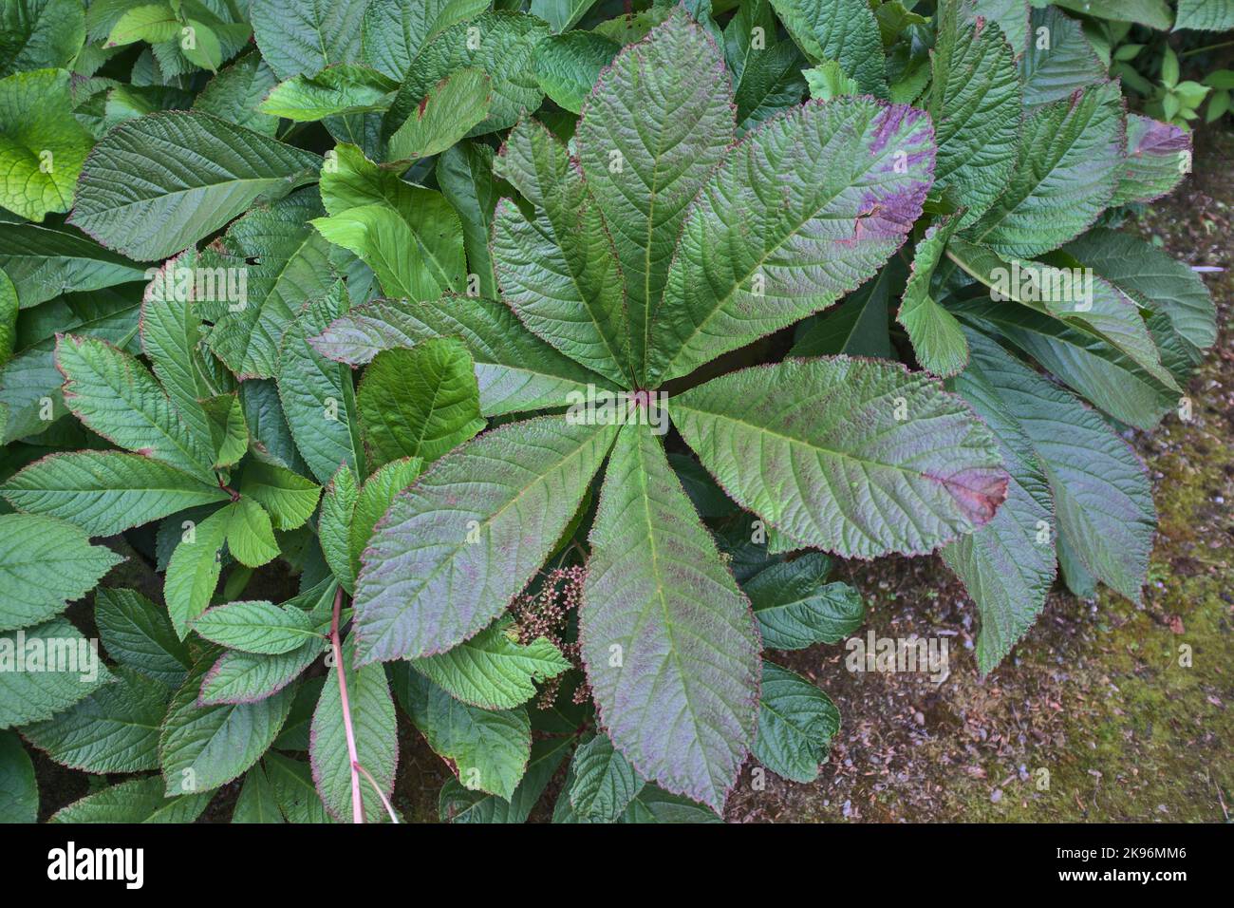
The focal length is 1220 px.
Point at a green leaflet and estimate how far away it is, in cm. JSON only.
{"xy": [667, 632], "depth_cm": 74.2}
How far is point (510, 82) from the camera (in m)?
0.90
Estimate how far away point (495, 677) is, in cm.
79.7
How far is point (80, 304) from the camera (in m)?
0.95
